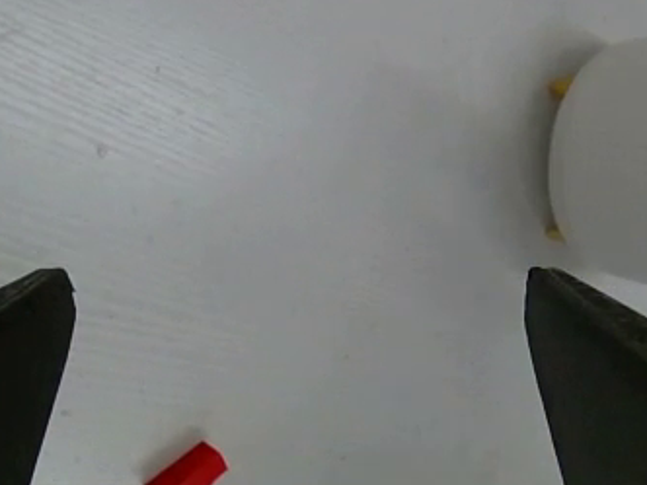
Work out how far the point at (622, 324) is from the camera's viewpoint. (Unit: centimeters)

Roughly 10.9 cm

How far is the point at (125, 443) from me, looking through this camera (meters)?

Roughly 0.318 m

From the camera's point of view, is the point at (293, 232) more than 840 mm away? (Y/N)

N

